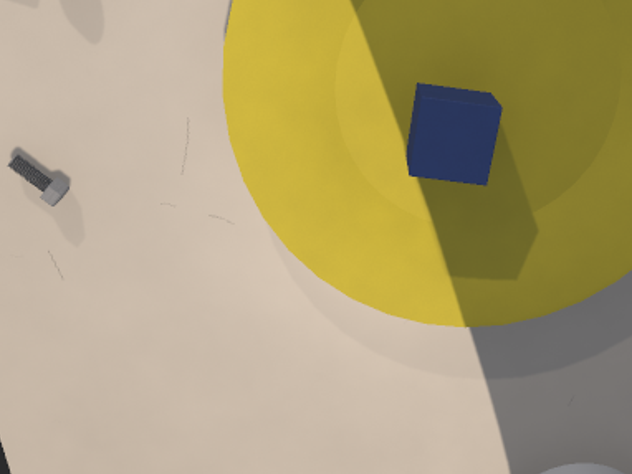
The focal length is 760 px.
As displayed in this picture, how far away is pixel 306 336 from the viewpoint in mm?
406

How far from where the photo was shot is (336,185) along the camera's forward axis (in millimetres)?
367

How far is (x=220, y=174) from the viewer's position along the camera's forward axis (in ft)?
1.238

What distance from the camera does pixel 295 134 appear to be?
0.357 m

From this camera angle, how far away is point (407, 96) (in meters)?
0.354

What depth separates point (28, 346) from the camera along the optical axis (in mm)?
419

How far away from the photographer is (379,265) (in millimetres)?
375

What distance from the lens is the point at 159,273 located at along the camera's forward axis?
1.308ft

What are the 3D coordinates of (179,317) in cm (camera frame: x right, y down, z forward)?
(-7.2, 4.3, 40.7)

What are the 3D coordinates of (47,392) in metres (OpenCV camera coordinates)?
(-0.148, 0.086, 0.429)
